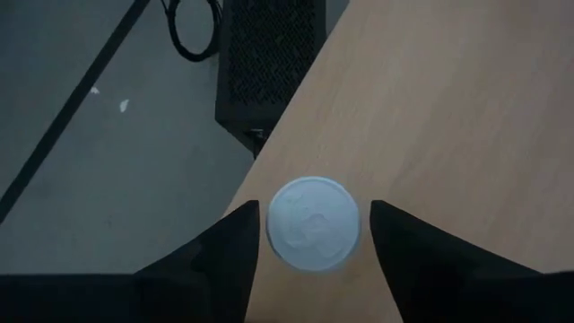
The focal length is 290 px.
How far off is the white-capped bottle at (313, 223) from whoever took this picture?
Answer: 10.0 centimetres
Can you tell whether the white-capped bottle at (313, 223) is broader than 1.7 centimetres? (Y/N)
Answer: Y
